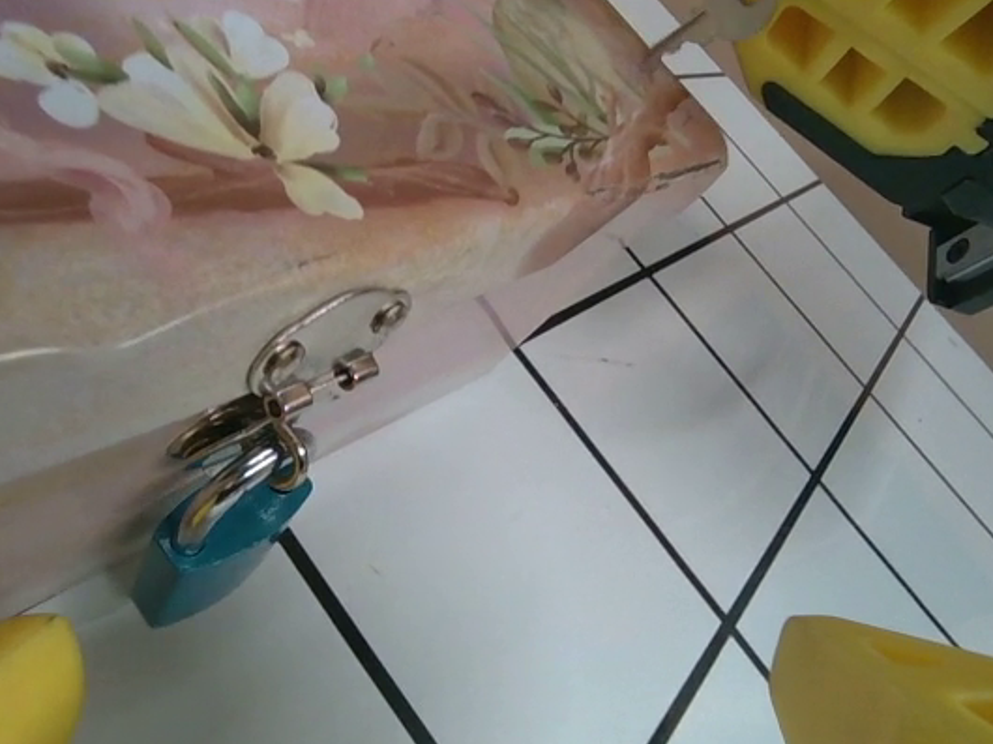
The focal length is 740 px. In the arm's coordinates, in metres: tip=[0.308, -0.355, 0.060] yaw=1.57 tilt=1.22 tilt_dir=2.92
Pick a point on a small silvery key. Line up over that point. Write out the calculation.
Small silvery key: pixel (716, 15)
Going straight down, the gripper lands at: (272, 740)
Offset right in the picture: about 0.033 m
Offset up in the picture: about 0.111 m
Picture right, in the arm's axes = (cos(yaw), sin(yaw)) = (cos(1.57), sin(1.57)) = (0.001, 1.000)
Picture up, in the arm's axes = (-sin(yaw), cos(yaw)) = (-1.000, 0.001)
Move = offset right * picture right + offset up * picture up = 0.033 * (0.001, 1.000) + 0.111 * (-1.000, 0.001) = (-0.111, 0.033) m
Goal = tip + move = (0.308, -0.355) + (-0.111, 0.033) = (0.197, -0.322) m
Distance to move = sqrt((-0.111)^2 + 0.033^2) = 0.116 m
Already lined up (within 0.02 m)? 0.116 >= 0.02, so no
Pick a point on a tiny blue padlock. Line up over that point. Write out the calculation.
Tiny blue padlock: pixel (223, 536)
Going straight down, the gripper lands at: (272, 740)
Offset right in the picture: about -0.023 m
Offset up in the picture: about 0.018 m
Picture right, in the arm's axes = (cos(yaw), sin(yaw)) = (cos(1.57), sin(1.57)) = (0.001, 1.000)
Picture up, in the arm's axes = (-sin(yaw), cos(yaw)) = (-1.000, 0.001)
Move = offset right * picture right + offset up * picture up = -0.023 * (0.001, 1.000) + 0.018 * (-1.000, 0.001) = (-0.018, -0.023) m
Goal = tip + move = (0.308, -0.355) + (-0.018, -0.023) = (0.290, -0.378) m
Distance to move = sqrt((-0.018)^2 + (-0.023)^2) = 0.029 m
Already lined up (within 0.02 m)? 0.029 >= 0.02, so no
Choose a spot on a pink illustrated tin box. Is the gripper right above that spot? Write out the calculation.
Pink illustrated tin box: pixel (195, 152)
Going straight down, the gripper lands at: (272, 740)
Offset right in the picture: about -0.047 m
Offset up in the picture: about 0.030 m
Picture right, in the arm's axes = (cos(yaw), sin(yaw)) = (cos(1.57), sin(1.57)) = (0.001, 1.000)
Picture up, in the arm's axes = (-sin(yaw), cos(yaw)) = (-1.000, 0.001)
Move = offset right * picture right + offset up * picture up = -0.047 * (0.001, 1.000) + 0.030 * (-1.000, 0.001) = (-0.030, -0.047) m
Goal = tip + move = (0.308, -0.355) + (-0.030, -0.047) = (0.278, -0.402) m
Distance to move = sqrt((-0.030)^2 + (-0.047)^2) = 0.056 m
Lined up (within 0.02 m)? 0.056 >= 0.02, so no
